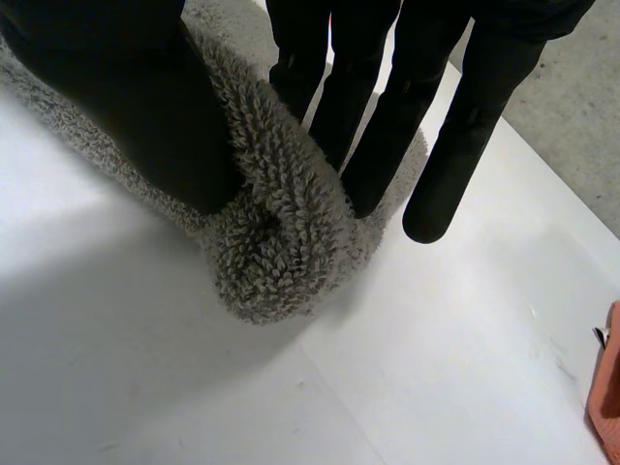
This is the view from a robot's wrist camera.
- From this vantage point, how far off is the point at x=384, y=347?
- Roughly 6.8 in
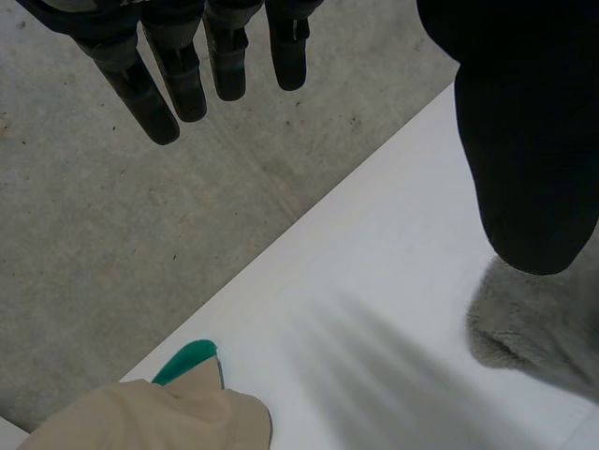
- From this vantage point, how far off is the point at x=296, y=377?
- Roughly 14.2 in
